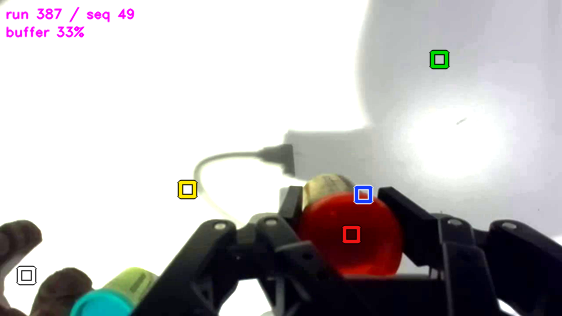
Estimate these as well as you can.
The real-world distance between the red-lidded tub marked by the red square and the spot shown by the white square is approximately 12.6 inches.
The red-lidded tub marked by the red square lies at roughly 5.4 inches from the camera.
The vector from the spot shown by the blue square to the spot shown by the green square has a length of 7.2 inches.
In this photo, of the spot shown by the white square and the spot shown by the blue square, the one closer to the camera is the spot shown by the blue square.
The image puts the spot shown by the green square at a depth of 10.4 inches.
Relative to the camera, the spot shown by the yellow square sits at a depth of 11.2 inches.
